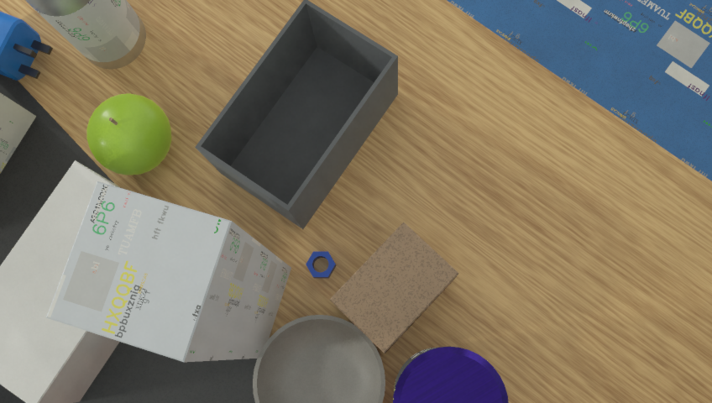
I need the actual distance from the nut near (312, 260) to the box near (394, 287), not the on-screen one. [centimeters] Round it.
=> roughly 8 centimeters
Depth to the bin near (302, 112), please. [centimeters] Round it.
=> About 58 centimeters.
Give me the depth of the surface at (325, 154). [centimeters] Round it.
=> Somewhere near 50 centimeters.
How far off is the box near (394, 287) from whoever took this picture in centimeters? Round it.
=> 49 centimeters or so.
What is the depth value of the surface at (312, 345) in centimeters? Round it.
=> Around 55 centimeters.
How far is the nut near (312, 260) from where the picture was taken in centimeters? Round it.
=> It's roughly 55 centimeters from the lens.
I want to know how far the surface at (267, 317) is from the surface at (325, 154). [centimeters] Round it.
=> Just about 12 centimeters.
